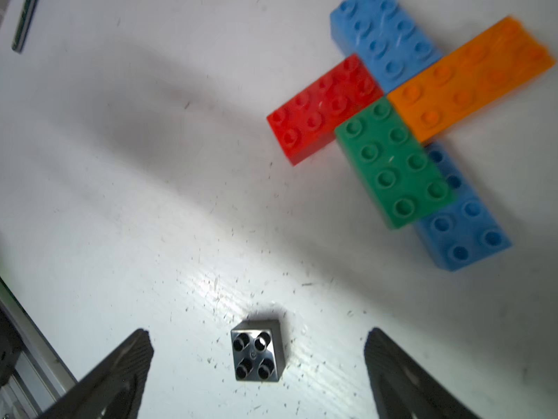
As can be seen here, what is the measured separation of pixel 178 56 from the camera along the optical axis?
0.232m

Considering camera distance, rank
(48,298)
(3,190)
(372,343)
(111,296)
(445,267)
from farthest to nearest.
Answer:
1. (3,190)
2. (48,298)
3. (111,296)
4. (445,267)
5. (372,343)

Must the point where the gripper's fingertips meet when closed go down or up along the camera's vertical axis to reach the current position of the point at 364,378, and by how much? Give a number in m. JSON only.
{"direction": "down", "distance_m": 0.053}

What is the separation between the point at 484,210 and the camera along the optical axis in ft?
0.446

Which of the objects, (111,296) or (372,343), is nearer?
(372,343)

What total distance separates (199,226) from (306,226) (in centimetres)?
9.5

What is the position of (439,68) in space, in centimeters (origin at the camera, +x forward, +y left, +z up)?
(13.2, -8.5, 7.0)

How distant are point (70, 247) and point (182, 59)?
0.757 ft

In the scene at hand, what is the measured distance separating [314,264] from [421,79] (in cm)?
12.2

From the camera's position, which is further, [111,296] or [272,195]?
[111,296]

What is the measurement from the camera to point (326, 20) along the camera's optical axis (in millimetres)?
193

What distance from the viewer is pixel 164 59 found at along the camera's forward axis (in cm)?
23.6

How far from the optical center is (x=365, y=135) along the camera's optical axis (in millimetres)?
139

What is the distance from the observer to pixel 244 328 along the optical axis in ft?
0.544

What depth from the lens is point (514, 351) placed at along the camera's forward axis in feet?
0.470

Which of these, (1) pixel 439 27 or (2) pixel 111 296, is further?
(2) pixel 111 296

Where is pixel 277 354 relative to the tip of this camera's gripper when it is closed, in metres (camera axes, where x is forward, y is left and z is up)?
(0.066, -0.006, -0.042)

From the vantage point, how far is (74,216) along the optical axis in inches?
9.81

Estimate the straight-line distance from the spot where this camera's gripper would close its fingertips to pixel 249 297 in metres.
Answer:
0.093

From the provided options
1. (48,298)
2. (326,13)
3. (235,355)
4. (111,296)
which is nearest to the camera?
(235,355)

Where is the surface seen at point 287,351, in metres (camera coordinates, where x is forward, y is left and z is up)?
(0.174, -0.005, -0.097)

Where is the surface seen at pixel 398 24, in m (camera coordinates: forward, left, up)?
(0.139, -0.067, 0.098)

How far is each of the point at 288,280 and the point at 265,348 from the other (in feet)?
0.151

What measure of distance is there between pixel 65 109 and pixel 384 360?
0.398m

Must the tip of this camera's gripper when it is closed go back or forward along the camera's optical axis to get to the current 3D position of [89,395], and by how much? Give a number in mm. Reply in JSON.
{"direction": "back", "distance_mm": 36}

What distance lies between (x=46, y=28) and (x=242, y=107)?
0.355 meters

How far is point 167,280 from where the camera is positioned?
20.8cm
